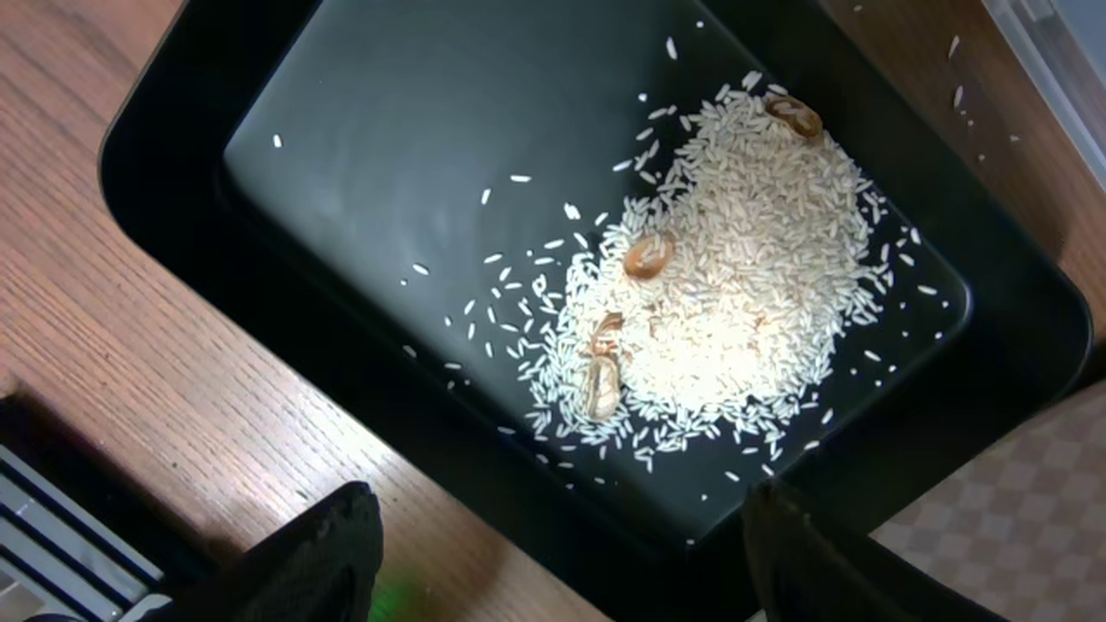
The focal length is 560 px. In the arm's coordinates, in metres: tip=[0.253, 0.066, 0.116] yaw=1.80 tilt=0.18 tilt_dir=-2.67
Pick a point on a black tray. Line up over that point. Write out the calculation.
Black tray: at (999, 370)
Where the gripper would land: (569, 310)
Offset right in the picture ≈ 0.147 m
Offset up in the picture ≈ -0.011 m
Picture right, in the arm's axes = (cos(yaw), sin(yaw)) = (cos(1.80), sin(1.80)) = (-0.227, 0.974)
Picture up, in the arm's axes = (-sin(yaw), cos(yaw)) = (-0.974, -0.227)
Move = offset right * picture right + offset up * picture up = 0.147 * (-0.227, 0.974) + (-0.011) * (-0.974, -0.227) = (-0.023, 0.146) m
Goal = tip + move = (0.253, 0.066) + (-0.023, 0.146) = (0.230, 0.212) m
Distance to move = sqrt((-0.023)^2 + 0.146^2) = 0.148 m
Lined up before moving (within 0.02 m)? 0.148 >= 0.02, so no
